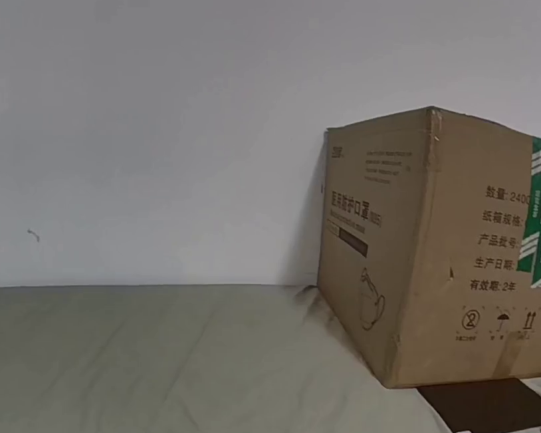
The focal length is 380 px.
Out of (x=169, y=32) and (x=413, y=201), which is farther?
(x=169, y=32)

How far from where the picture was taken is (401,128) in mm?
658

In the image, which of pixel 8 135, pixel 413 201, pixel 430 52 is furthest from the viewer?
pixel 430 52

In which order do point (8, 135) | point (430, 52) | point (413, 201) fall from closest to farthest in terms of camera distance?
point (413, 201) < point (8, 135) < point (430, 52)

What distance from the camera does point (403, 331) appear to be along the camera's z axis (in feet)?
2.003

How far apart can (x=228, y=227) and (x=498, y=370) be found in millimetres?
834

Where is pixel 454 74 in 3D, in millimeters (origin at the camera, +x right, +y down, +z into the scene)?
(625, -519, 1178)

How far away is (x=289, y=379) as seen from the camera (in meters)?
0.636

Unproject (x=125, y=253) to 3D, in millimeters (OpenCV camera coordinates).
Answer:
(-449, 101, 1119)

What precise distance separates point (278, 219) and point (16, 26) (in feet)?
3.505

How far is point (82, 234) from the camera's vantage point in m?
1.090

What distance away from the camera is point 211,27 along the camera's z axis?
3.474 feet

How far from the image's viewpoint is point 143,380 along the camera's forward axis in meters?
0.591

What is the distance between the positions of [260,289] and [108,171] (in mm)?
585

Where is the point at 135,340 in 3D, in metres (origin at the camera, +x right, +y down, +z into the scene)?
(-0.293, 0.257, 0.745)

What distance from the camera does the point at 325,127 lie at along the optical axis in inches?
45.41

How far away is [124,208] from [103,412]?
0.716 meters

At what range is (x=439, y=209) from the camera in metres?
0.578

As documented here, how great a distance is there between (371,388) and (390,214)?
0.324 m

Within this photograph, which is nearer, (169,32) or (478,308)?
(478,308)

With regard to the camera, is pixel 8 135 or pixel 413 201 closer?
pixel 413 201

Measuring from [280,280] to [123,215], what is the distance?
53.5 cm

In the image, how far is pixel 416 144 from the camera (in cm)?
60.2
